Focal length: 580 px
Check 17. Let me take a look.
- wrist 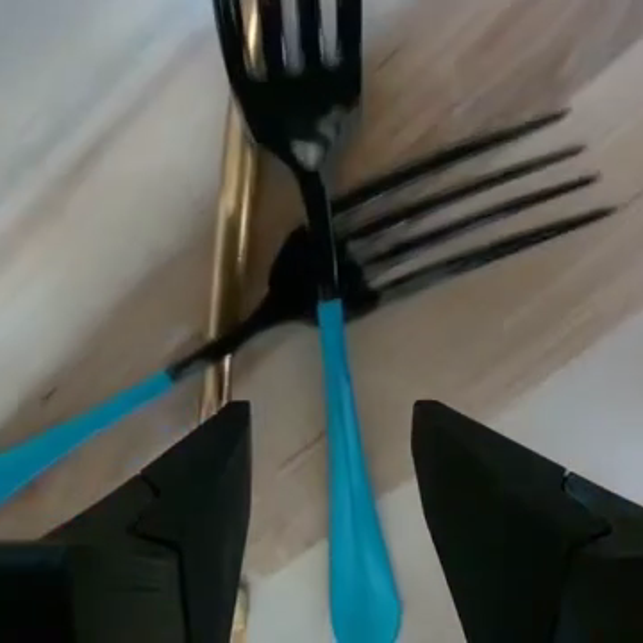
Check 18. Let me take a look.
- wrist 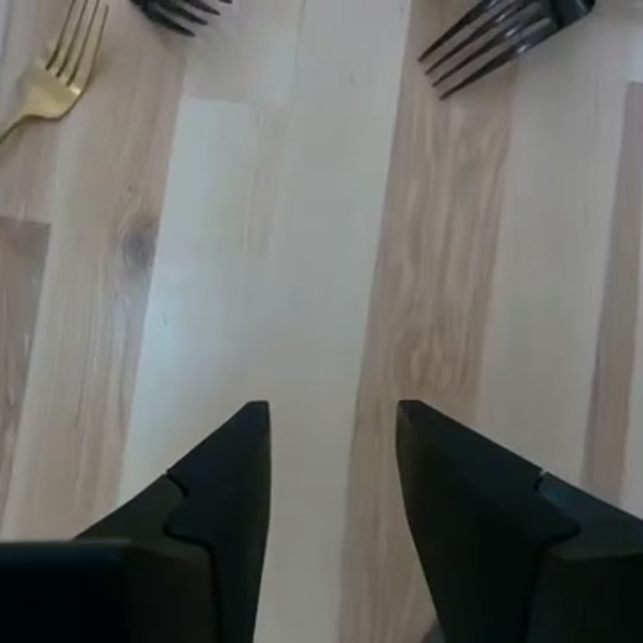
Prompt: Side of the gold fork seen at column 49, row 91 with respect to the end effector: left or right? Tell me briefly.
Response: Left, that's it.

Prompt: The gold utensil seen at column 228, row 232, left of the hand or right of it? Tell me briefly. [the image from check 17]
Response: Left for the gold utensil seen at column 228, row 232.

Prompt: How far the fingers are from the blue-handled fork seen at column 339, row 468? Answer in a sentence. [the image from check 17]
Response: The fingertips are 0.021 m from the blue-handled fork seen at column 339, row 468.

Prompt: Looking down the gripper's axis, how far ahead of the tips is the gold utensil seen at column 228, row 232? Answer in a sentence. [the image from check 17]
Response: It's 0.012 m.

